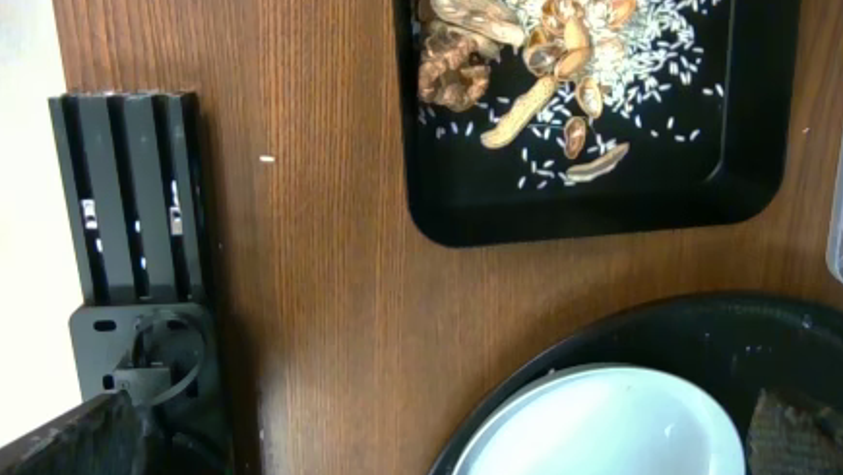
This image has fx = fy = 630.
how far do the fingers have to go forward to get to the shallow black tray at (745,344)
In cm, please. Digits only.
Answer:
23.1
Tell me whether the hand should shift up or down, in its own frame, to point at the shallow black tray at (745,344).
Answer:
down
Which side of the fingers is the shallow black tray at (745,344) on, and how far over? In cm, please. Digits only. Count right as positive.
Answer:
17.8
